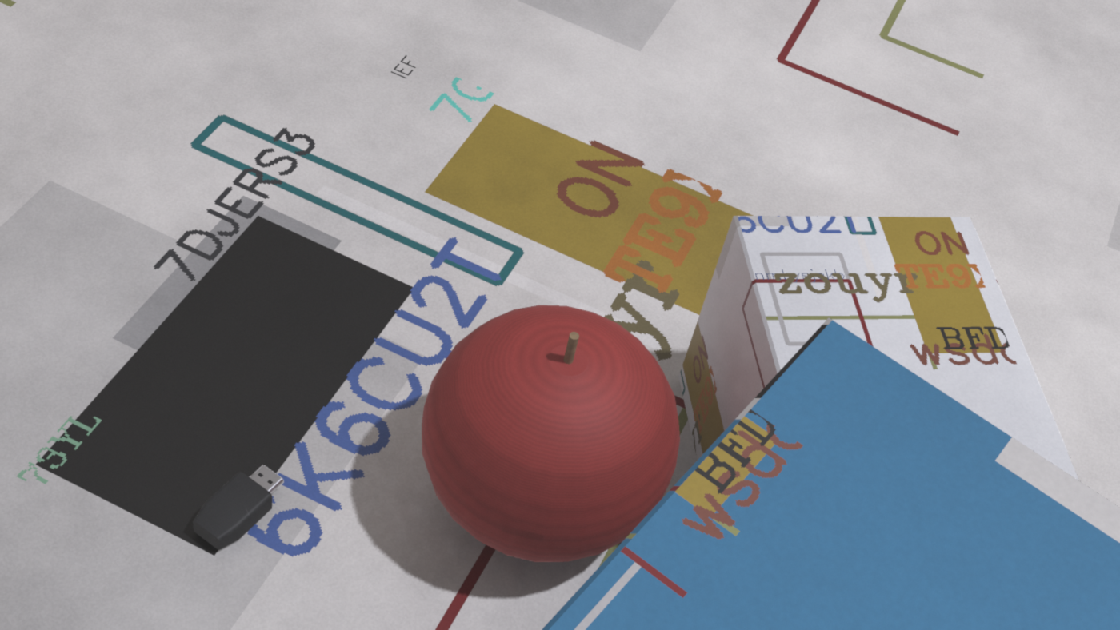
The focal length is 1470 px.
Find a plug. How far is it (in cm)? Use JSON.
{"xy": [237, 507], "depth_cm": 40.5}
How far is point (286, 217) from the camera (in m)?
0.486
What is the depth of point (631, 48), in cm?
56.8
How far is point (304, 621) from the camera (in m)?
0.394
